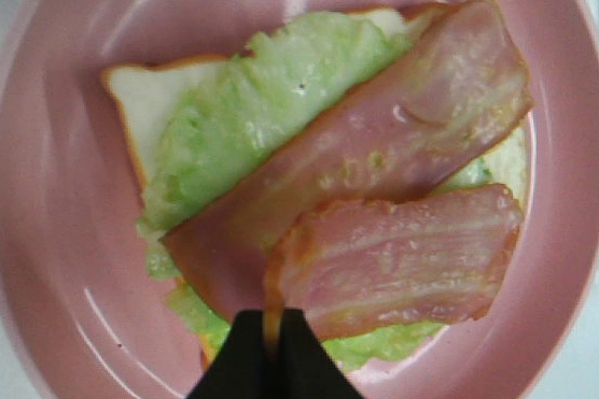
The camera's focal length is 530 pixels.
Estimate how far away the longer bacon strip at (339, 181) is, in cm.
16.4
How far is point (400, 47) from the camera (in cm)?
15.9
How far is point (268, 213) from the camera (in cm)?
15.1
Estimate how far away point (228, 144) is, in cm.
14.6
